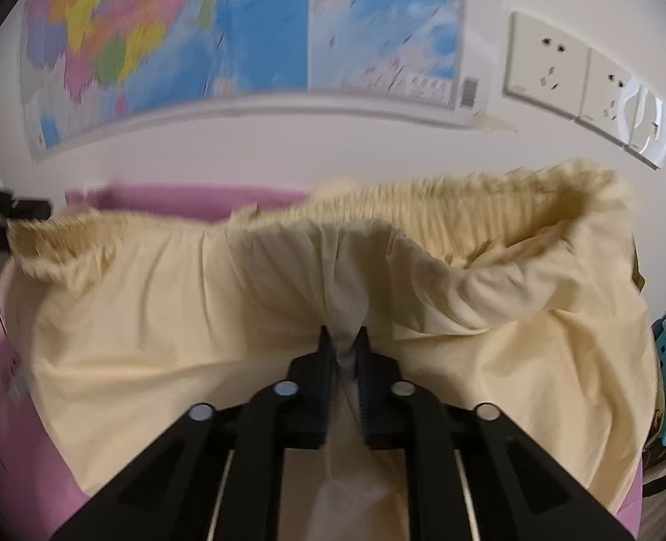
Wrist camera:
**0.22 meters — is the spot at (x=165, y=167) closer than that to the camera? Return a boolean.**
False

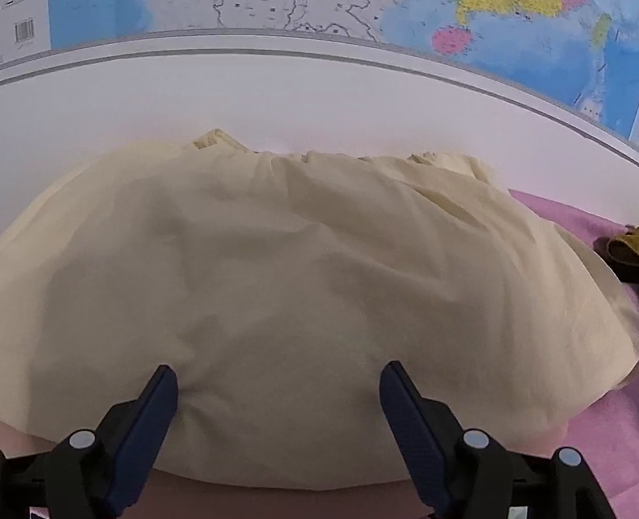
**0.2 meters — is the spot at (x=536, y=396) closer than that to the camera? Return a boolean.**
True

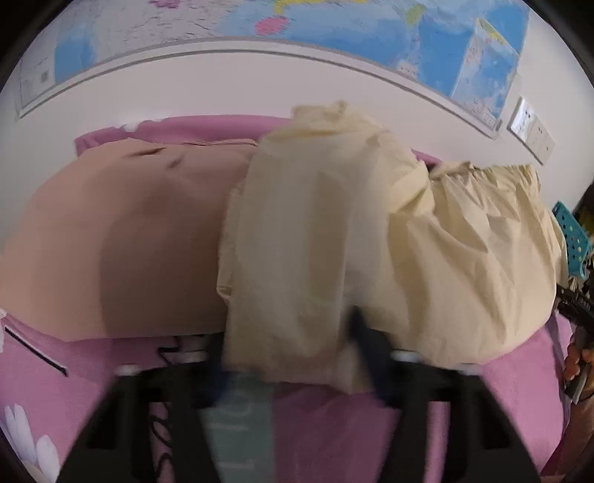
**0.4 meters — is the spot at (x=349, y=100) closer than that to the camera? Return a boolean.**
True

